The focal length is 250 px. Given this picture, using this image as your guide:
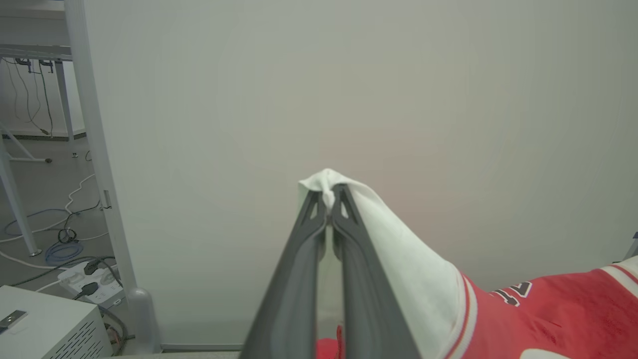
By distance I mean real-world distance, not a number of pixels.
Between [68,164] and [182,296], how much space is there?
6.551 ft

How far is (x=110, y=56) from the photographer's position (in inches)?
12.83

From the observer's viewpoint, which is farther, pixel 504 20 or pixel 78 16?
pixel 504 20

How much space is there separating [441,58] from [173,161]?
446 mm

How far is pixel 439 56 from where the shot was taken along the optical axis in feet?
1.192

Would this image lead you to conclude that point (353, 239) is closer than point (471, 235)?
Yes

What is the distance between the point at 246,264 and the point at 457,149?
1.424 ft

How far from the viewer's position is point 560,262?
533 mm

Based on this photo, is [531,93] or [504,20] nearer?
[504,20]

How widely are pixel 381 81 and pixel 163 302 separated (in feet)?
1.893

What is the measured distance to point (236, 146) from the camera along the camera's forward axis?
1.250 feet

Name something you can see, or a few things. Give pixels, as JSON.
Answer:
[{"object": "white frame post", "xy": [94, 150]}, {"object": "garment", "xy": [549, 309]}]

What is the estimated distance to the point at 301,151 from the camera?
1.287ft

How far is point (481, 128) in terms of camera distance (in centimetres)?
40.8

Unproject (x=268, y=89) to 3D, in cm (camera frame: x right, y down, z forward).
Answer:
(-7.4, -12.2, 35.8)

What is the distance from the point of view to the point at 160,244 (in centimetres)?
42.8

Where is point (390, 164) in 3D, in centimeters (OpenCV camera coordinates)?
(12.2, -1.2, 41.4)

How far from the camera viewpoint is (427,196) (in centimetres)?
44.1
